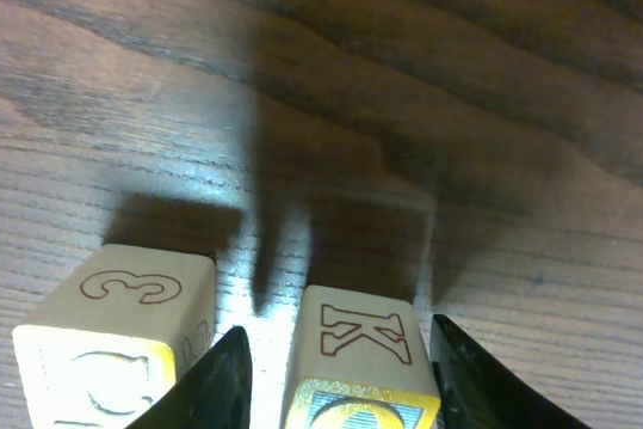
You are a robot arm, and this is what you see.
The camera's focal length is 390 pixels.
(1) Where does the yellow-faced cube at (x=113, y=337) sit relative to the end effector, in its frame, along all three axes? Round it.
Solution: left: 4 centimetres, then up: 2 centimetres, then back: 2 centimetres
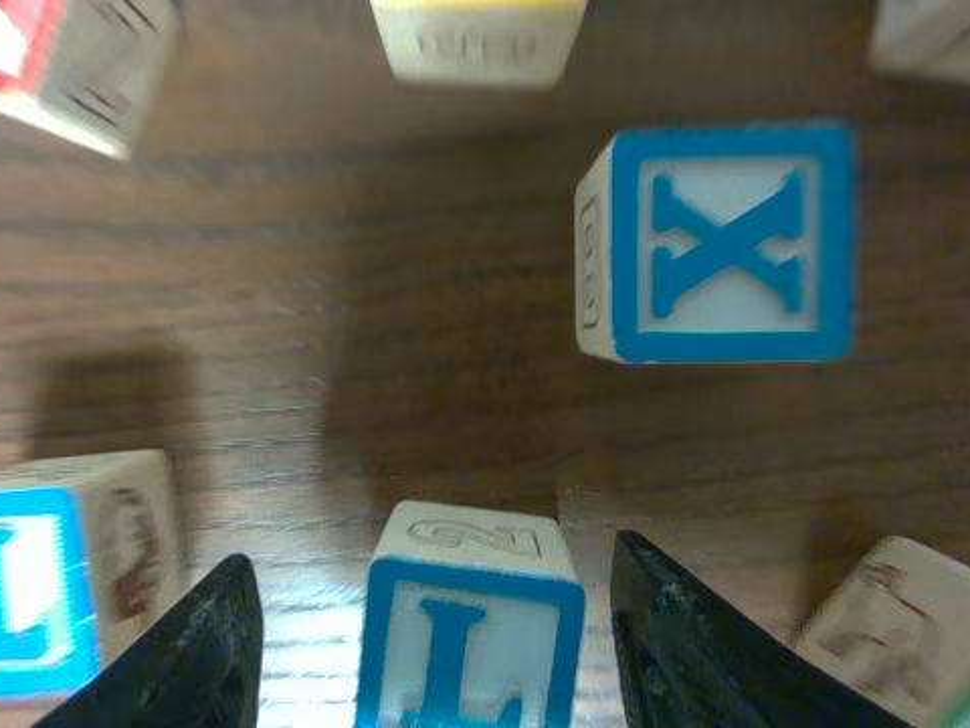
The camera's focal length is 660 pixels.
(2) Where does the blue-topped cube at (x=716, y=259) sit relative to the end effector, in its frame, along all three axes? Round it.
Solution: right: 4 centimetres, then up: 5 centimetres, then forward: 1 centimetre
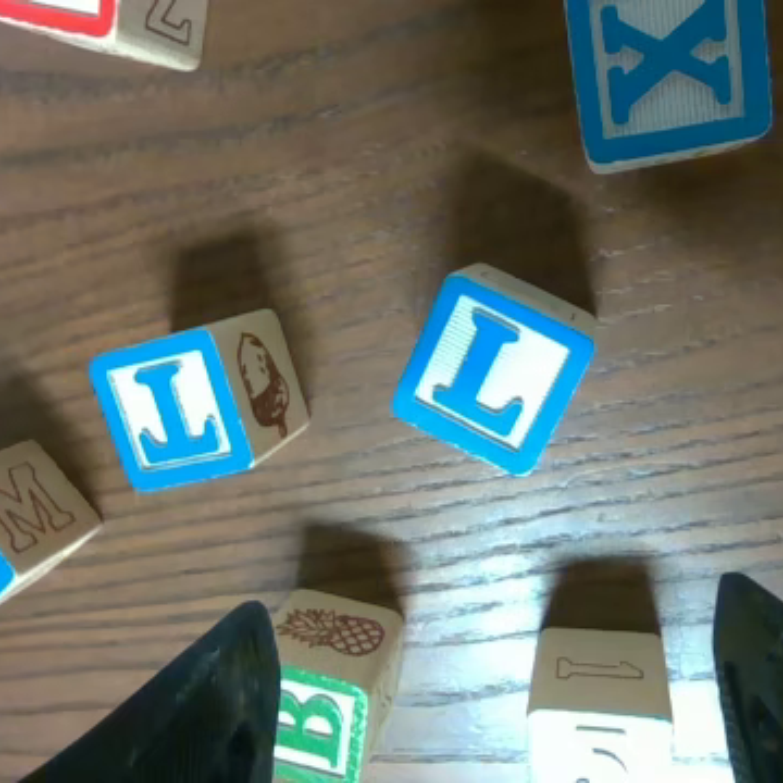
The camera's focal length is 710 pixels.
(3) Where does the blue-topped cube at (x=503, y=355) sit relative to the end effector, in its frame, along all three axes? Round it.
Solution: right: 1 centimetre, then up: 2 centimetres, then forward: 5 centimetres
